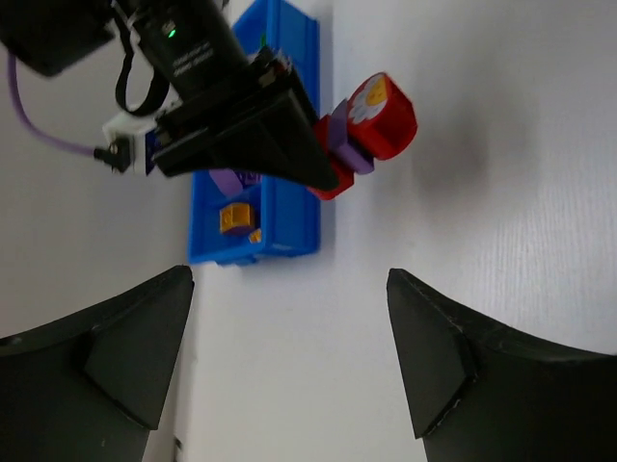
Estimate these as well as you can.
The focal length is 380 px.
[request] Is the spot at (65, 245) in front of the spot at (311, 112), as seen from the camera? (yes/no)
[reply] no
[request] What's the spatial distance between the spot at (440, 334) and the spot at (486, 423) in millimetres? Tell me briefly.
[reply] That's roughly 25 millimeters.
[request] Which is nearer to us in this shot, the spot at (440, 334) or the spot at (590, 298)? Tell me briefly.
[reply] Pretty sure it's the spot at (440, 334).
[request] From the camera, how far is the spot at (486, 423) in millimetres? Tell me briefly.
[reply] It's roughly 69 millimeters from the lens.
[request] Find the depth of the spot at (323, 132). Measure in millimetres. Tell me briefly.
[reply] The depth is 291 millimeters.
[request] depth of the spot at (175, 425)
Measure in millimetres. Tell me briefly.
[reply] The depth is 695 millimeters.
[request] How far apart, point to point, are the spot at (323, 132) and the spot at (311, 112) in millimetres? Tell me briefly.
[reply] My estimate is 37 millimeters.
